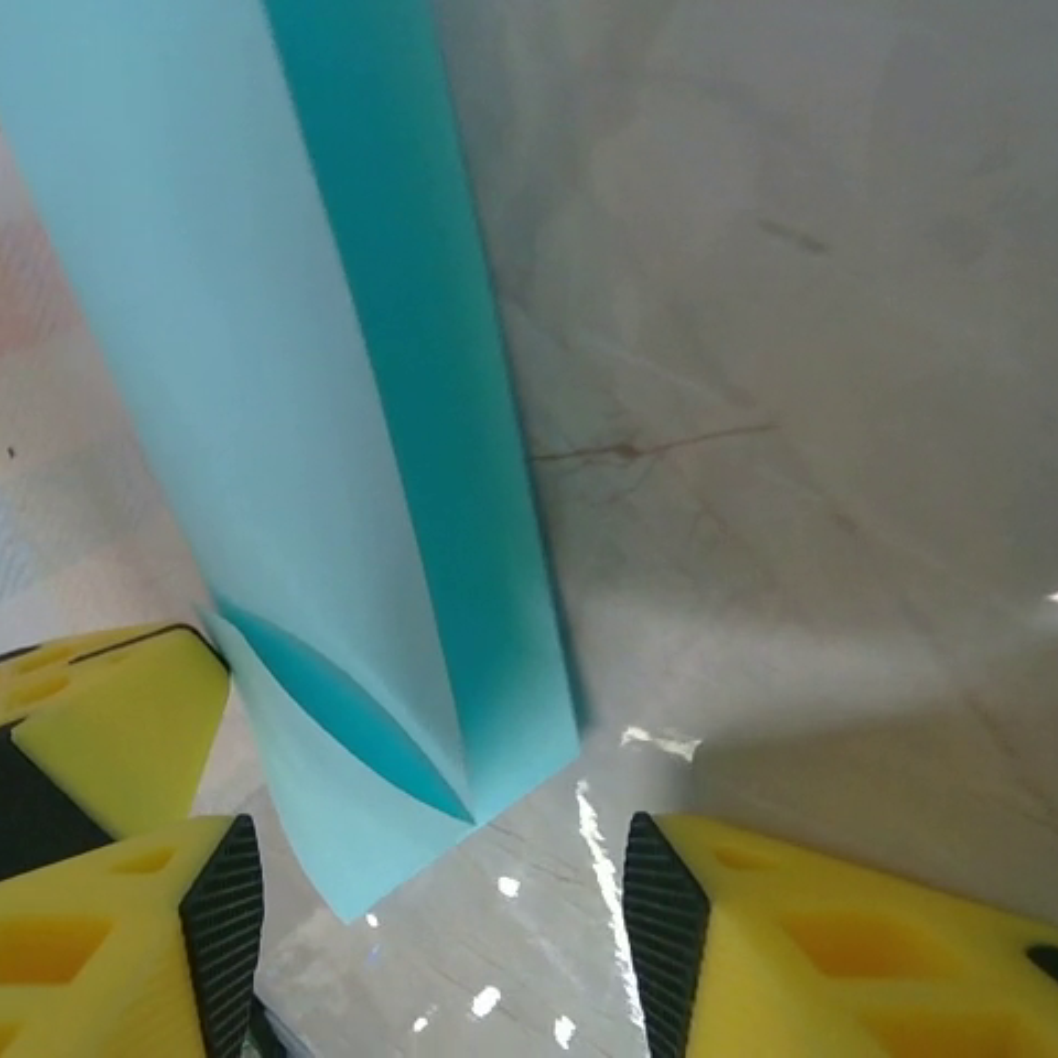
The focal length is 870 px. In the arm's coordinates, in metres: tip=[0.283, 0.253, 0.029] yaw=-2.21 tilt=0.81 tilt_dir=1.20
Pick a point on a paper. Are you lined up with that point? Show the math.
Paper: pixel (285, 441)
Going straight down, the gripper lands at: (495, 810)
Offset right in the picture ≈ -0.035 m
Offset up in the picture ≈ 0.032 m
Picture right, in the arm's axes = (cos(yaw), sin(yaw)) = (cos(-2.21), sin(-2.21)) = (-0.597, -0.803)
Picture up, in the arm's axes = (-sin(yaw), cos(yaw)) = (0.803, -0.597)
Move = offset right × picture right + offset up × picture up = -0.035 × (-0.597, -0.803) + 0.032 × (0.803, -0.597) = (0.047, 0.009) m
Target = tip + move = (0.283, 0.253) + (0.047, 0.009) = (0.330, 0.262) m
Distance to move = √(0.047² + 0.009²) = 0.048 m
Lined up (within 0.02 m)? 0.048 ≥ 0.02, so no
